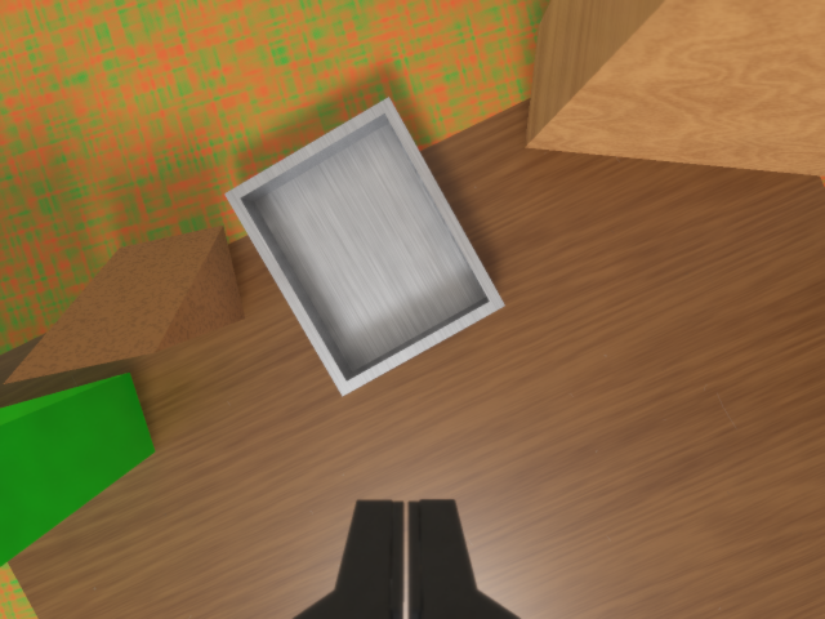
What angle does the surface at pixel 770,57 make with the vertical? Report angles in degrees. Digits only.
0
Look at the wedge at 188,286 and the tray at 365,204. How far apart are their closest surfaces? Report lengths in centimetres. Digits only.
1.6
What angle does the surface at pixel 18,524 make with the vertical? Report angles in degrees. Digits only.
0
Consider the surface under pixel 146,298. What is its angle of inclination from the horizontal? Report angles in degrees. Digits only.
66
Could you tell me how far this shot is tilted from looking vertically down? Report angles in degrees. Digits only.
5
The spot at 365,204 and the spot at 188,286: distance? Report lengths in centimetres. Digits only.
10.5
